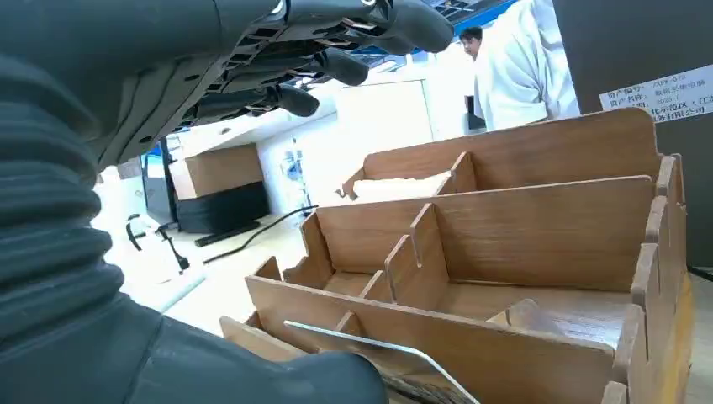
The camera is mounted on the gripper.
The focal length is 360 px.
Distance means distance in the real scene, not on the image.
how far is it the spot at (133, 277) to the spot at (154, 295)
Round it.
~0.05 metres
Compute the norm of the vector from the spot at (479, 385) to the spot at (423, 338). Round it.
~0.02 metres
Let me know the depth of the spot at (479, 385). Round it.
~0.12 metres
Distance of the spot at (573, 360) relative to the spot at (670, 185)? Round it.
~0.08 metres
